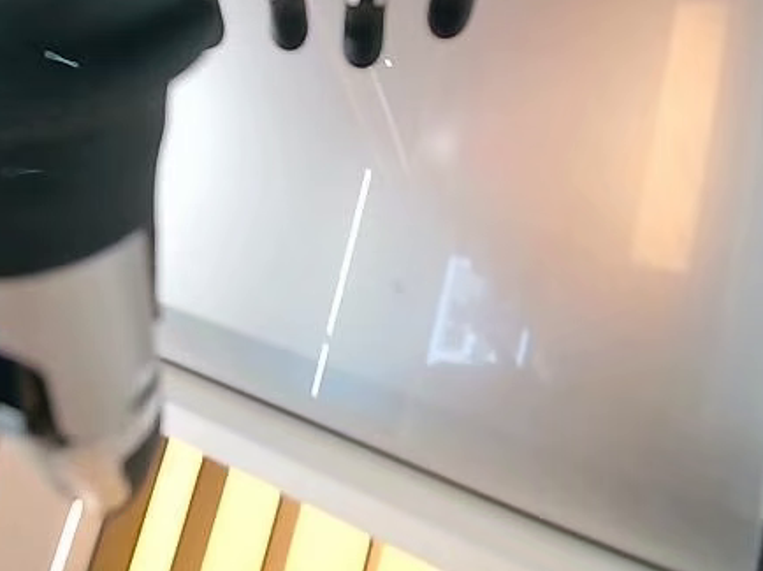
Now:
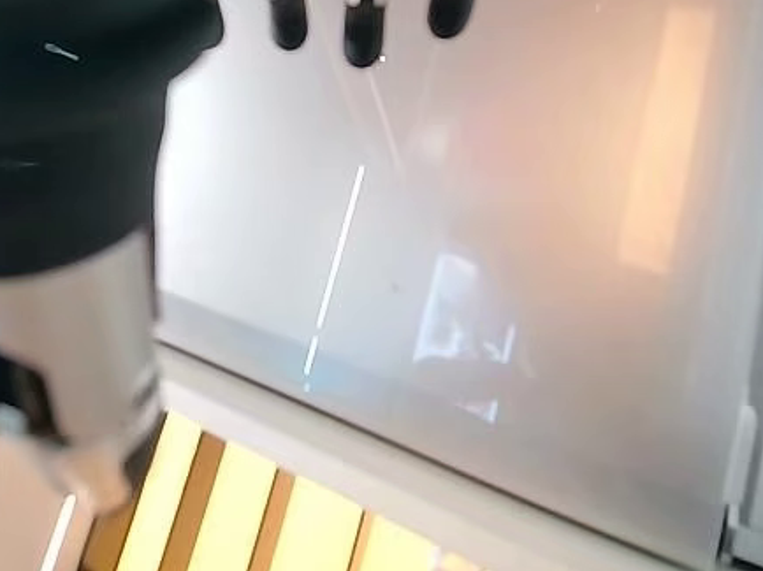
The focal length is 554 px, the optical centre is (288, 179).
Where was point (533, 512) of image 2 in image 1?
[554, 531]
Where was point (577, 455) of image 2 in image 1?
[600, 470]
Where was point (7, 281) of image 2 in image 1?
on the gripper
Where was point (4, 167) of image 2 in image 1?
on the gripper
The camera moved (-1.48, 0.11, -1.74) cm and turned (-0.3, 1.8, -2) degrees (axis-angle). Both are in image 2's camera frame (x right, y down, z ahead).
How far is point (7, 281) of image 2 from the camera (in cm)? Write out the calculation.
Match in image 1: it moves with the camera, so can't triangulate
Estimated depth ≈ 6.8 cm
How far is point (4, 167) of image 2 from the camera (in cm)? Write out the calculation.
Match in image 1: it moves with the camera, so can't triangulate
Estimated depth ≈ 6.2 cm
